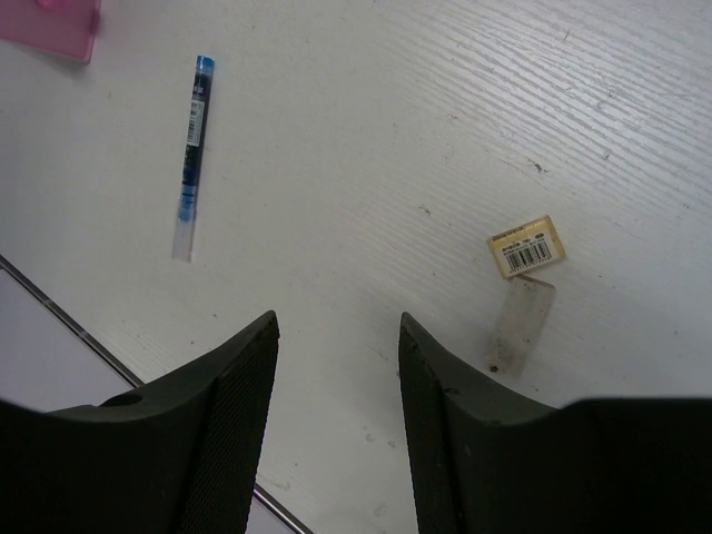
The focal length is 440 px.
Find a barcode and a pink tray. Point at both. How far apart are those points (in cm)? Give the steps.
Barcode: pixel (537, 253), depth ≈ 21.5 cm
Pink tray: pixel (58, 27), depth ≈ 30.7 cm
Difference in the image plane ≈ 34.4 cm
Depth difference = 30.7 - 21.5 = 9.2 cm
Straight-line distance = √(difference in the image plane² + depth difference²) = √(34.4² + 9.2²) = 35.6 cm
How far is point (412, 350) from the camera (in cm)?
11.2
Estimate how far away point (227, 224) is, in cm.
30.6
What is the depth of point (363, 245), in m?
0.27
